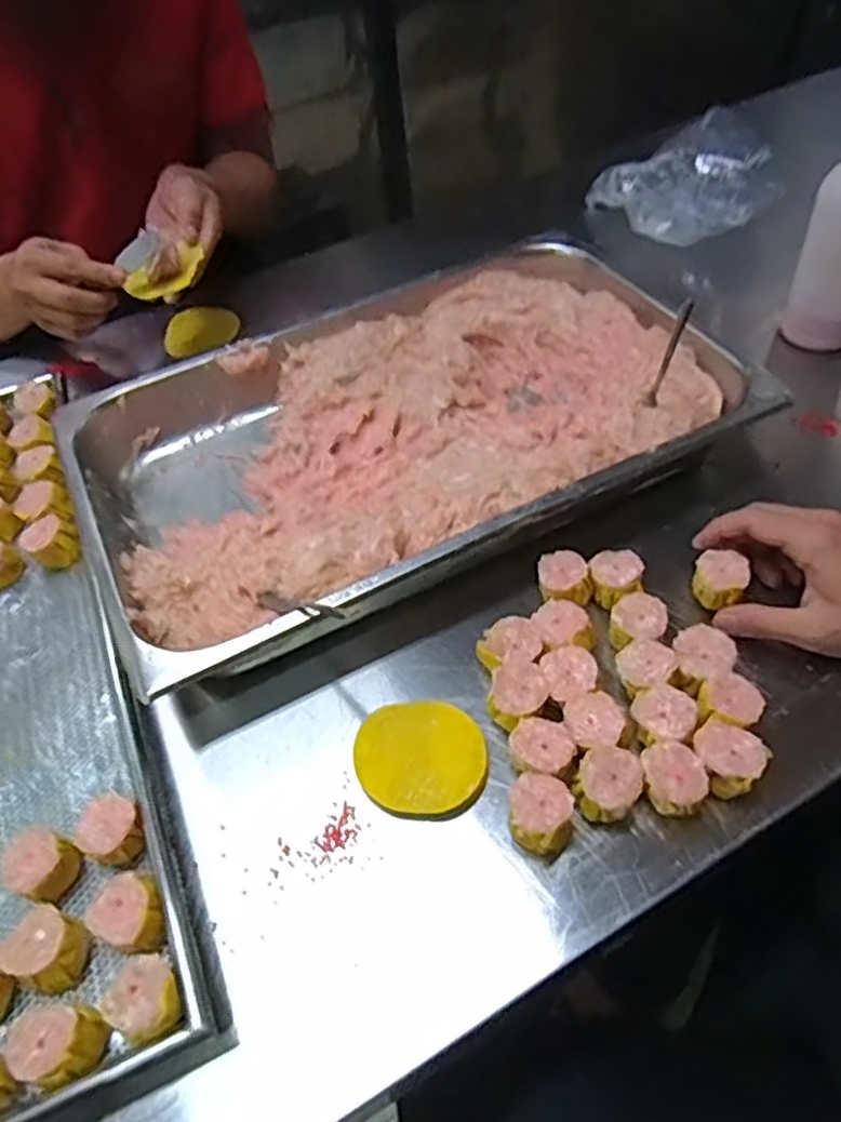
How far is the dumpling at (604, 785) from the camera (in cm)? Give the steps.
Opposite edges: (608, 746), (608, 825)
Actual size ≈ 4.7 cm
Size in pixels = 825 - 746 = 79 px
Focal length ≈ 740 px
Depth = focal length * actual size / size in pixels = 740 * 4.7 / 79 = 44.0 cm
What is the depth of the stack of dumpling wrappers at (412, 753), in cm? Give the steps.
Opposite edges: (352, 759), (488, 759)
Actual size ≈ 8.7 cm
Size in pixels = 488 - 352 = 136 px
Depth = focal length * actual size / size in pixels = 740 * 8.7 / 136 = 47.3 cm
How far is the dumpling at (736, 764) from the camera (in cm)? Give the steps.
Opposite edges: (711, 717), (742, 795)
Actual size ≈ 5.0 cm
Size in pixels = sqrt((742 - 711)^2 + (795 - 717)^2) = 84 px
Depth = focal length * actual size / size in pixels = 740 * 5.0 / 84 = 44.0 cm
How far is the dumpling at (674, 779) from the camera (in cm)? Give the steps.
Opposite edges: (674, 741), (674, 818)
Actual size ≈ 4.5 cm
Size in pixels = 818 - 741 = 77 px
Depth = focal length * actual size / size in pixels = 740 * 4.5 / 77 = 43.2 cm
